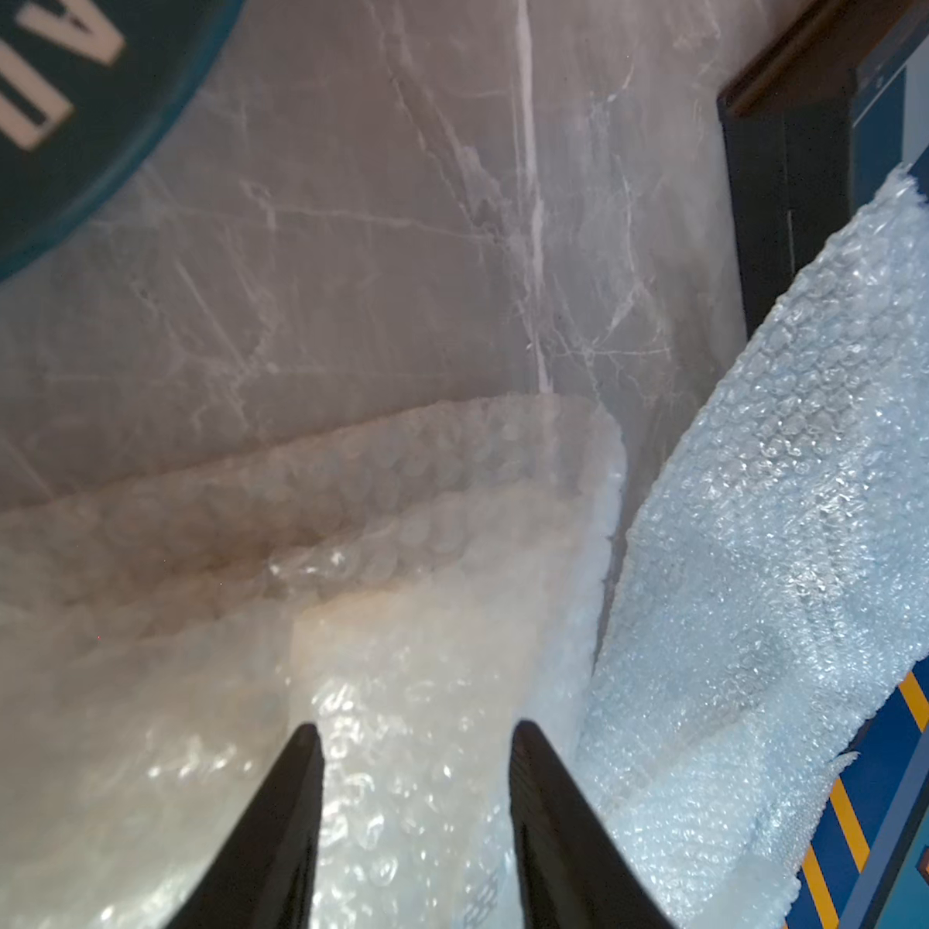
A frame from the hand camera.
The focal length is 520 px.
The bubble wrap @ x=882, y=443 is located 10in from the end effector's fingertips.
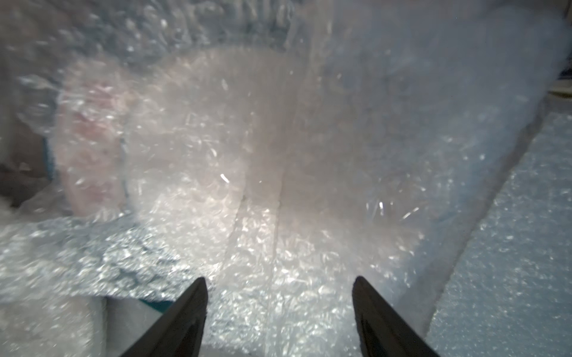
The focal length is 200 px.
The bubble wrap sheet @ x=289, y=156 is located 3in from the end effector's fingertips.
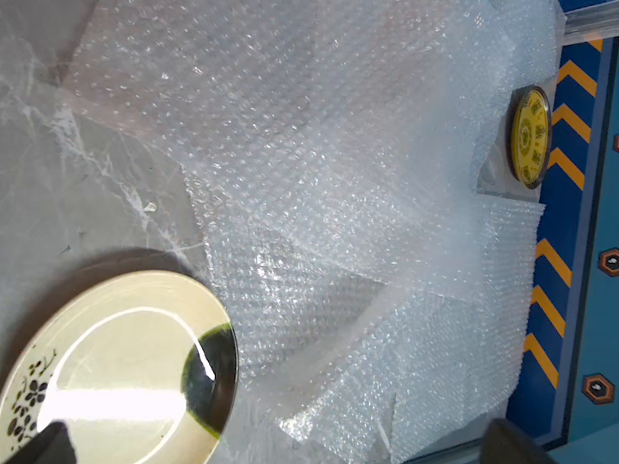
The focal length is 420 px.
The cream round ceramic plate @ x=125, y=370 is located 8in from the end effector's fingertips.
